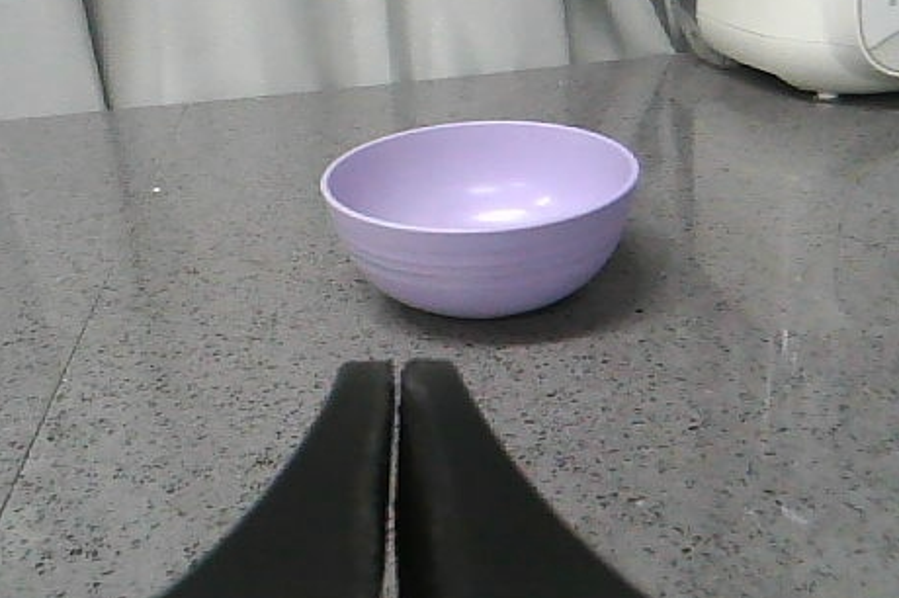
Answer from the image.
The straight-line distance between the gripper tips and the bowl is 24.5 cm.
